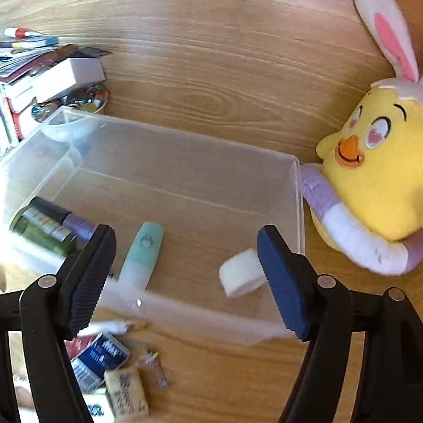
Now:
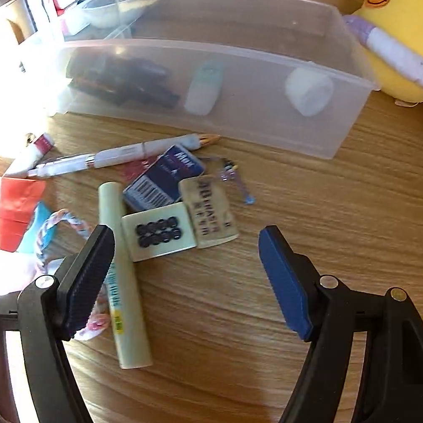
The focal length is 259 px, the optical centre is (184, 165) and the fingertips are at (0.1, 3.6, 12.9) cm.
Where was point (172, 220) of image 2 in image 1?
[97, 406]
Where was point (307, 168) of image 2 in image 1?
[227, 353]
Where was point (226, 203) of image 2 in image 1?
[141, 393]
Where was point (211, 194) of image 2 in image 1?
[129, 386]
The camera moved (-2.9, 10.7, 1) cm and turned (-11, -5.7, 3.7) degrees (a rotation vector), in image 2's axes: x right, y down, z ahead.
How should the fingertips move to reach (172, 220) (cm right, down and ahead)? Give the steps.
Match in image 1: (97, 406)
Lens distortion: too large to triangulate
Depth ≈ 12.9 cm
Right of the camera = (x - centre x) * depth / focal length = (172 - 184) * 12.9 / 259 = -0.6 cm
Down from the camera = (y - centre y) * depth / focal length = (220 - 165) * 12.9 / 259 = 2.7 cm
From the fingertips = (right, down, depth) - fingertips = (-0.6, 2.7, 12.9) - (0.1, 3.6, 12.9) = (-0.7, -0.9, 0.0) cm
Between the fingers? yes
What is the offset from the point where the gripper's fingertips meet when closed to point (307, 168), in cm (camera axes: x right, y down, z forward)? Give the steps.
Match in image 1: (227, 353)
Lens distortion: too large to triangulate
Depth ≈ 16.7 cm
Right of the camera ≈ 8.6 cm
Down from the camera ≈ 0.2 cm
From the fingertips = (right, down, depth) - fingertips = (8.6, 0.2, 16.7) - (0.1, 3.6, 12.9) = (8.5, -3.4, 3.8) cm
Between the fingers? no
